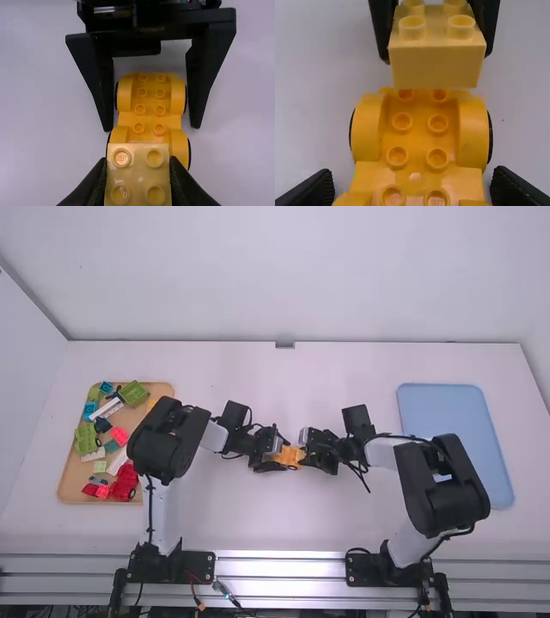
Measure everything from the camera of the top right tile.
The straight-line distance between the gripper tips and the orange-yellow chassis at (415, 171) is 11 mm.
